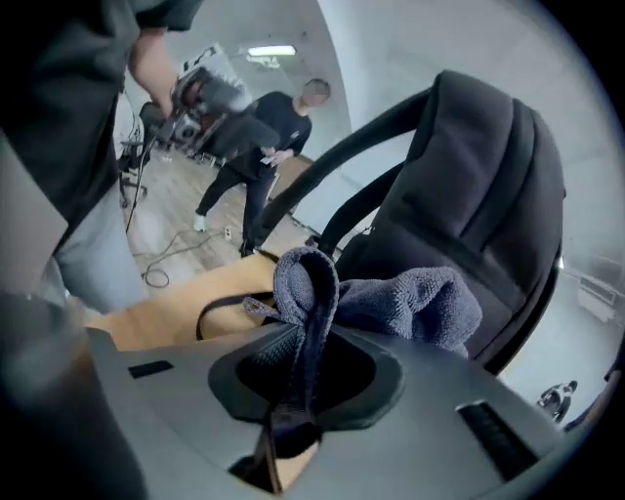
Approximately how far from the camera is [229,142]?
0.606 feet

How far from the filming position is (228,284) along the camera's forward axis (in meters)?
0.18

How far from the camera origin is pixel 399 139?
229.6 cm

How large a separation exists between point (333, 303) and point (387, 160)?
134.18 inches

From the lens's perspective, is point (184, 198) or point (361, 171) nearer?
point (184, 198)

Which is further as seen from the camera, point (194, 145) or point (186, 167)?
point (186, 167)

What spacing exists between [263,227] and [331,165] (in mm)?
167

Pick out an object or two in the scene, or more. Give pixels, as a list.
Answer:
- blue-grey cloth [391,304]

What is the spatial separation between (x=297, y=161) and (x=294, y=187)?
11.533 feet

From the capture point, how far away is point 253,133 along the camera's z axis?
0.18 meters

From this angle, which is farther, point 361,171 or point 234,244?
point 361,171

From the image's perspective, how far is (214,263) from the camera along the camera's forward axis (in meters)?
1.13

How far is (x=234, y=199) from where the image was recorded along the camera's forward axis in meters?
2.51

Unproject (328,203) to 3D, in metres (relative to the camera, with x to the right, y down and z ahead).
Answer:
(0.424, -0.976, 3.171)

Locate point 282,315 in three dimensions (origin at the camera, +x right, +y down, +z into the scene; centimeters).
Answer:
(-1.8, 4.7, 9.6)

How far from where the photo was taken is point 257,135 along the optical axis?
18.4 cm

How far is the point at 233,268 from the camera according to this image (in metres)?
0.21

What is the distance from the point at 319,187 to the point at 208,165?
131.02 inches
